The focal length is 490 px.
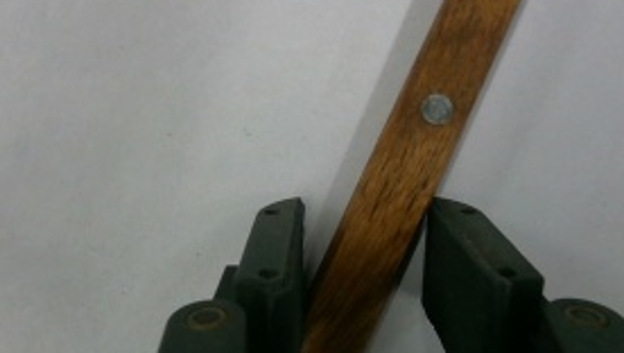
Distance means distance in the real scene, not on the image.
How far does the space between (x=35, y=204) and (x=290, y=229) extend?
65 mm

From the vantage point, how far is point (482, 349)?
71 mm

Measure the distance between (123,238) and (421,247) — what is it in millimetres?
66

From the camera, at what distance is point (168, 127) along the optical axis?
109mm

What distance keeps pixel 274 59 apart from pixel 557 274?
7.9cm

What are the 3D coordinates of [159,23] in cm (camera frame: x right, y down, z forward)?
(-3.3, -3.3, 10.9)

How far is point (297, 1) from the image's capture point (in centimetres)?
10.7

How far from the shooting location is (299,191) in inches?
4.28

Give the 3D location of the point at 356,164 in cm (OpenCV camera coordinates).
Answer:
(1.0, -0.3, 10.8)

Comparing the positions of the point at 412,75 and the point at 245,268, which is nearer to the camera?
the point at 245,268

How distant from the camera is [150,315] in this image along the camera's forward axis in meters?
0.111

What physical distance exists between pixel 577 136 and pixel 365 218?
0.050 meters

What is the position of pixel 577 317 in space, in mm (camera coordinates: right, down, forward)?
(36, 19, 65)

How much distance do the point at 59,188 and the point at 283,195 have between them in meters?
0.050

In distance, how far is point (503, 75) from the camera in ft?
0.348

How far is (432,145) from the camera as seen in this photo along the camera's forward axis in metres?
0.096

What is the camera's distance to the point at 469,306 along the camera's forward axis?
0.246ft

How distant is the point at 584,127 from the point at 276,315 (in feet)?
0.266

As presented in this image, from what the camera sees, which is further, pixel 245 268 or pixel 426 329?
pixel 426 329

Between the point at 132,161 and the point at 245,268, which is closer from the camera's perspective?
the point at 245,268

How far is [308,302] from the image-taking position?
0.312 feet
